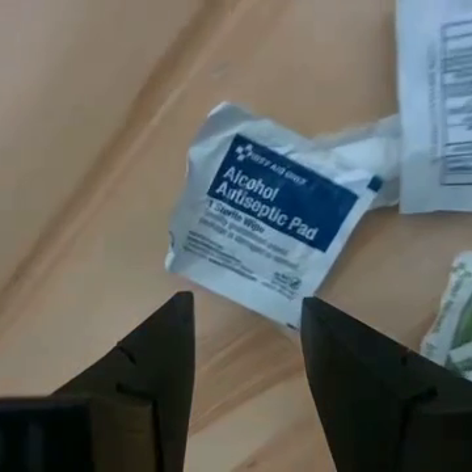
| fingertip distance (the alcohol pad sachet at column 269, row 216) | 1.1 inches |
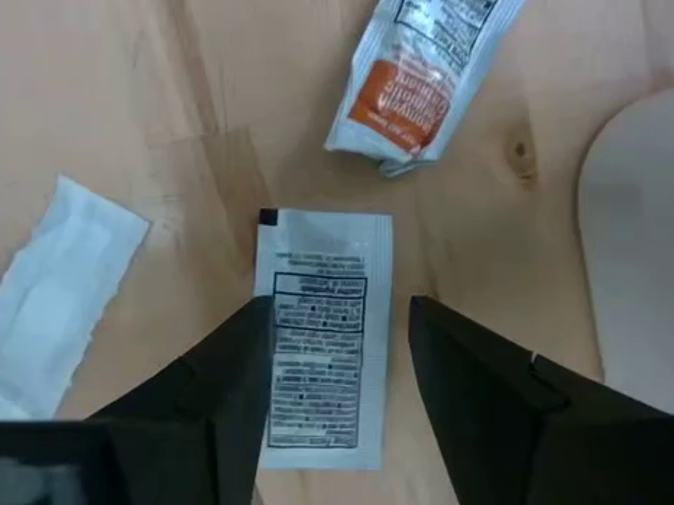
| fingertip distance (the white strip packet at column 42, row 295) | 2.7 inches |
